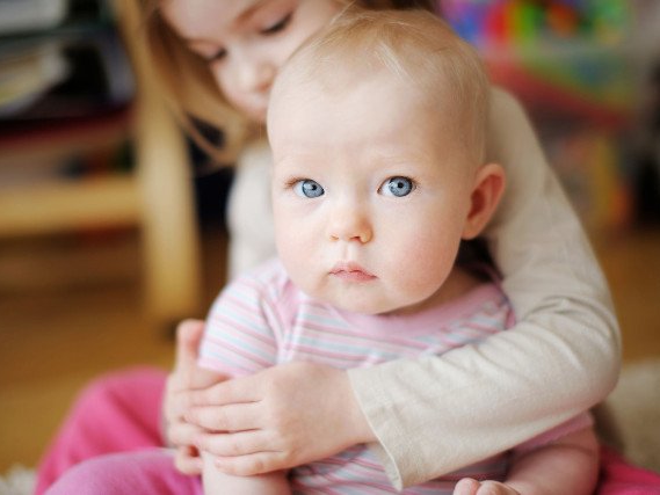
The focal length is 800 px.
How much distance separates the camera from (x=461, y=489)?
55 cm

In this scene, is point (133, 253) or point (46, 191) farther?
point (133, 253)

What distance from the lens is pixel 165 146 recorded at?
1.36m

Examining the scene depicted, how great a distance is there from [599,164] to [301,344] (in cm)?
124

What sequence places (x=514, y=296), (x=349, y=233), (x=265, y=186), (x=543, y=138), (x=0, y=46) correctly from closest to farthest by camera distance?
(x=349, y=233) < (x=514, y=296) < (x=265, y=186) < (x=0, y=46) < (x=543, y=138)

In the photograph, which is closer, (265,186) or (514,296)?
(514,296)

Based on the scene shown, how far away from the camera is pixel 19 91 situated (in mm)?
1274

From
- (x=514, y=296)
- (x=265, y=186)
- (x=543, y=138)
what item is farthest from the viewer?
(x=543, y=138)

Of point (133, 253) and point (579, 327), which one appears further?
point (133, 253)

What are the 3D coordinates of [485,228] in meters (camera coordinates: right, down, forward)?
(0.14, -0.02, 0.70)

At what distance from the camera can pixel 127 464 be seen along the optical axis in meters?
0.66

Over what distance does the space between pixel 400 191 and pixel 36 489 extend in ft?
1.54

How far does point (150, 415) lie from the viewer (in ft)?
2.80

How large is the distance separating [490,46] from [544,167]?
3.26 ft

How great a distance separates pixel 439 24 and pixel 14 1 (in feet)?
3.13

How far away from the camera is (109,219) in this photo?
1.39 meters

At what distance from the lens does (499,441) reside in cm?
59

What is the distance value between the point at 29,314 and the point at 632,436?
1113 mm

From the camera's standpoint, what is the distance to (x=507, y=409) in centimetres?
58

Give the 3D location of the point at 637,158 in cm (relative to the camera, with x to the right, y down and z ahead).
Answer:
(68, -20, 177)

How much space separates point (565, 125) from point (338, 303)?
1.21m

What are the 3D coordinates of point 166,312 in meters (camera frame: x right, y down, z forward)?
(-0.29, 0.11, 1.41)

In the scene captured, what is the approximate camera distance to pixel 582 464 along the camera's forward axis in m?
0.63
